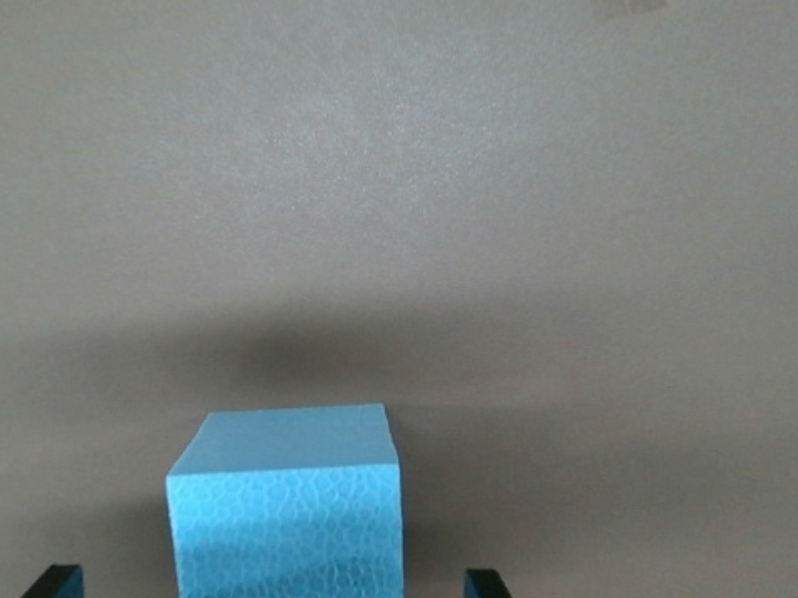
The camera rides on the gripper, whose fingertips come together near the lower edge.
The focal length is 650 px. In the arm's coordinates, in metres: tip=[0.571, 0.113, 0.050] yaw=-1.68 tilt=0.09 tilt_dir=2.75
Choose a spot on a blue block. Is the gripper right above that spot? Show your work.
Blue block: pixel (284, 497)
Where the gripper would land: (276, 581)
Error right in the image ≈ 0.003 m
Error up in the image ≈ 0.026 m
Image right, in the arm's axes = (cos(yaw), sin(yaw)) = (cos(-1.68), sin(-1.68)) = (-0.109, -0.994)
Image up, in the arm's axes = (-sin(yaw), cos(yaw)) = (0.994, -0.109)
Move = error right × image right + error up × image up = 0.003 × (-0.109, -0.994) + 0.026 × (0.994, -0.109) = (0.026, -0.006) m
New position = tip + move = (0.571, 0.113) + (0.026, -0.006) = (0.597, 0.107) m
Length of the move = √(0.026² + (-0.006)²) = 0.027 m
Lined up (within 0.02 m)? 0.027 ≥ 0.02, so no
